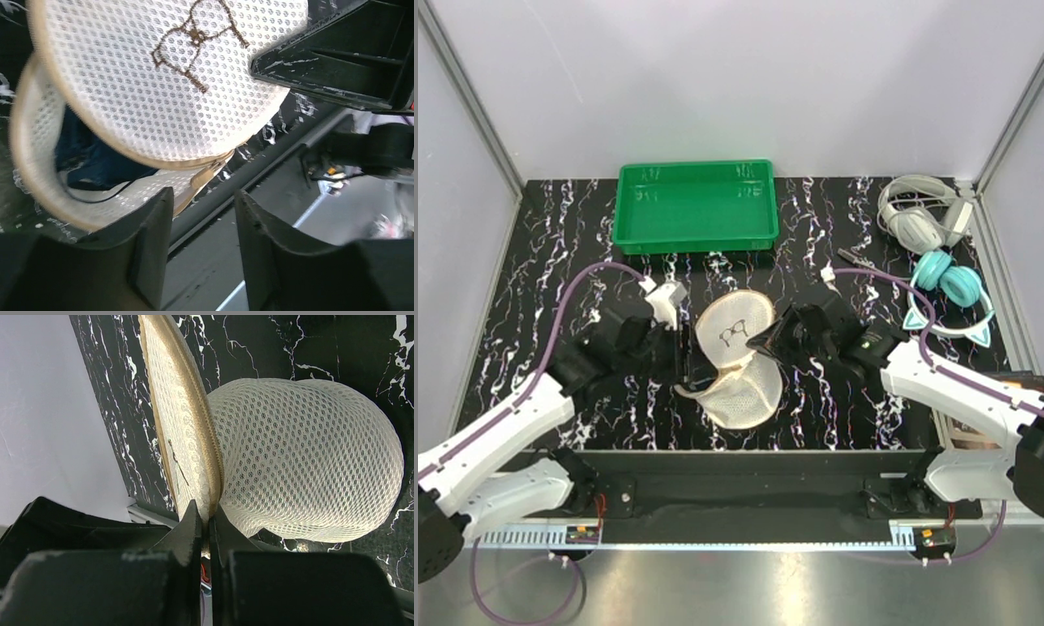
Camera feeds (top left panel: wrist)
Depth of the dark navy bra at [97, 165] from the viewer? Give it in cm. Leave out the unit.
19.9
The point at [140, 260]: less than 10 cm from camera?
yes
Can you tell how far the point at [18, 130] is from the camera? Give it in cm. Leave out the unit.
14.8
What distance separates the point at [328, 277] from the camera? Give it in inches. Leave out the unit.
1.6
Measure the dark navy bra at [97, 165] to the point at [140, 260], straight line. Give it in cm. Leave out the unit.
14.5
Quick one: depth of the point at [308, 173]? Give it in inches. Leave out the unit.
18.2
